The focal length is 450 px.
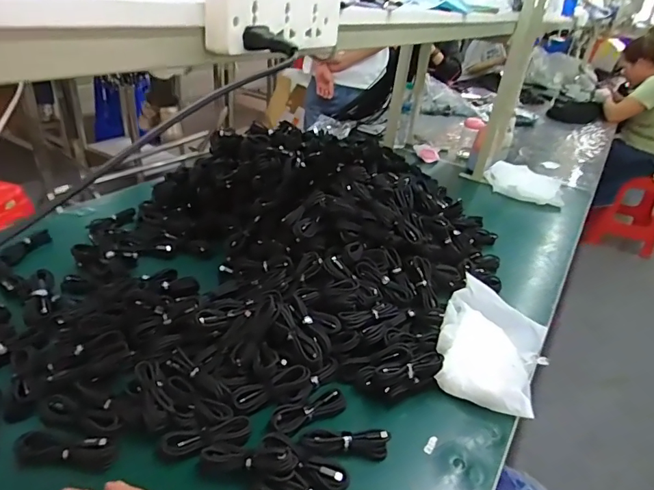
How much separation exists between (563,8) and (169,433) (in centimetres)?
192.2

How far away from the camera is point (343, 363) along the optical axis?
669 millimetres

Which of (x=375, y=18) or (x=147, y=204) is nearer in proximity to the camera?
(x=375, y=18)

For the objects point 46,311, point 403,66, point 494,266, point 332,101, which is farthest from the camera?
point 332,101

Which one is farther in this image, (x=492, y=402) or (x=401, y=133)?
(x=401, y=133)

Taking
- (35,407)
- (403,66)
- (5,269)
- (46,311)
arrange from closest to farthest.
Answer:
(35,407) → (46,311) → (5,269) → (403,66)

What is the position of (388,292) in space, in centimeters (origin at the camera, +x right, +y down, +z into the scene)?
(10.8, 8.3, 78.4)

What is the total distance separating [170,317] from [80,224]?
1.502 ft

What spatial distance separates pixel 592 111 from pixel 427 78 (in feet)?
2.598

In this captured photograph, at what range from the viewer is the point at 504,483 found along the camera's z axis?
1090 mm

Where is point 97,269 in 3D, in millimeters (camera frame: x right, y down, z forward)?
(-417, 44, 814)

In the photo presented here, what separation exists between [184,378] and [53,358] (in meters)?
0.194

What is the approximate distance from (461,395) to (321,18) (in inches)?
20.70

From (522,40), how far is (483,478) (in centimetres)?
110.6

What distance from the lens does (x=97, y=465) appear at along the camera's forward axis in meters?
0.534

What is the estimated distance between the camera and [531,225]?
4.260 feet

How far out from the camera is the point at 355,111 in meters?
1.759

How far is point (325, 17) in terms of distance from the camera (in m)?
0.457

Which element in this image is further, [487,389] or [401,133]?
[401,133]

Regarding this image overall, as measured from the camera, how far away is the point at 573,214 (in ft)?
4.139

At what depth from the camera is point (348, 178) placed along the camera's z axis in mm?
888

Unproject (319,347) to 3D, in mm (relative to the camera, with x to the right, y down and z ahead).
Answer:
(-11, 148, 646)

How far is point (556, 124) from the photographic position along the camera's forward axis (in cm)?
206.9
